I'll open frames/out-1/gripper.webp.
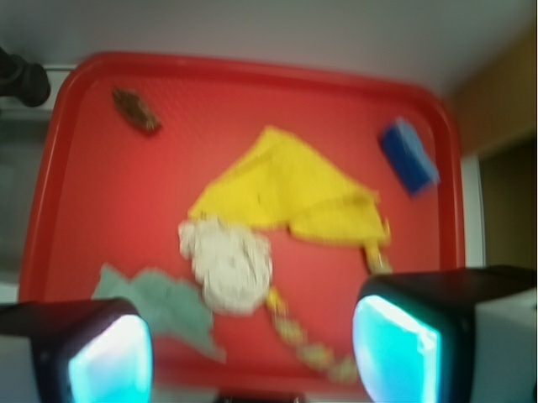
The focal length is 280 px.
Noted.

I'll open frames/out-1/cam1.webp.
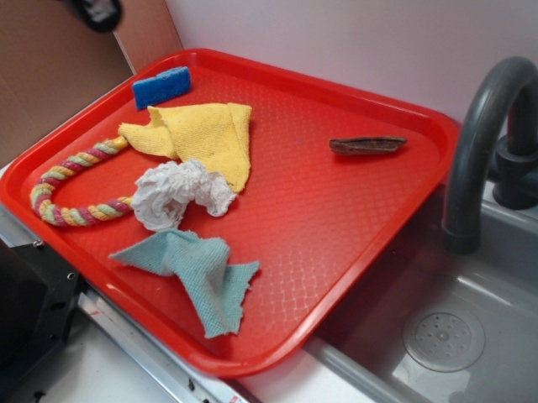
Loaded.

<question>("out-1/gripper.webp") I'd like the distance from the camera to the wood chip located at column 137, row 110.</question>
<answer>25.8 cm</answer>
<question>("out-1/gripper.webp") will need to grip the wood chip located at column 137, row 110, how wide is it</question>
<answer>2.3 cm</answer>
